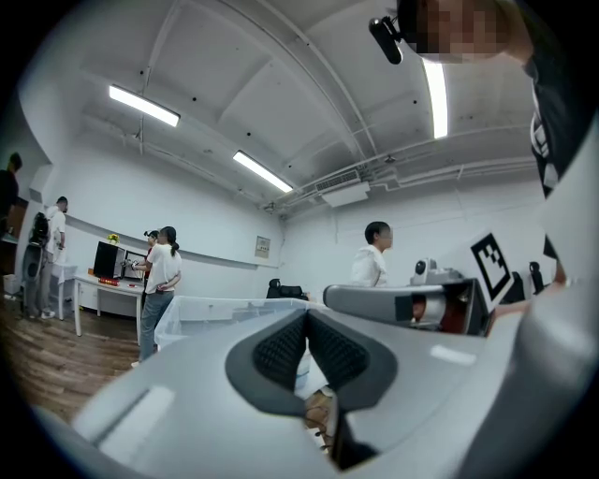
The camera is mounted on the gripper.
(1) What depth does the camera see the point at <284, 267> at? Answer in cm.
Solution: 388 centimeters
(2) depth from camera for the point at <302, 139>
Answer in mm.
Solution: 2198 millimeters
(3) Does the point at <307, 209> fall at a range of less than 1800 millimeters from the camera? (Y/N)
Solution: N
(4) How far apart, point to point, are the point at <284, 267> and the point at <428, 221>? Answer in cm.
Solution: 352 centimeters
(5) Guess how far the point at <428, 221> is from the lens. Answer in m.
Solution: 2.11 meters
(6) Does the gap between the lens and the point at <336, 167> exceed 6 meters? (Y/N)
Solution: N
